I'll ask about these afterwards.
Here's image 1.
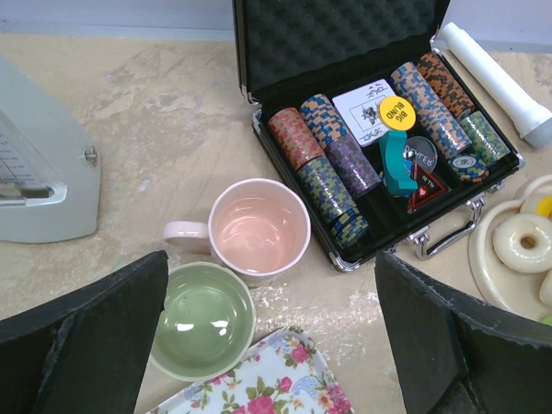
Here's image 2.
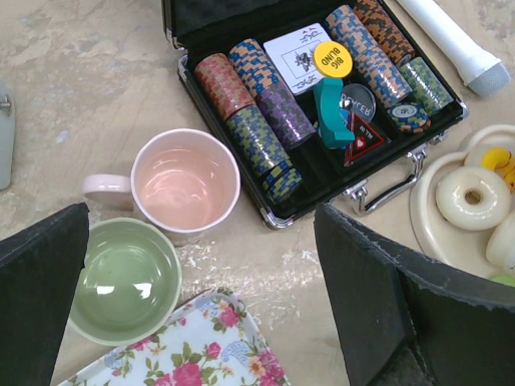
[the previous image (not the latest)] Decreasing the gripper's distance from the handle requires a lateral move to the left.
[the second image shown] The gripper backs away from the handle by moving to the right.
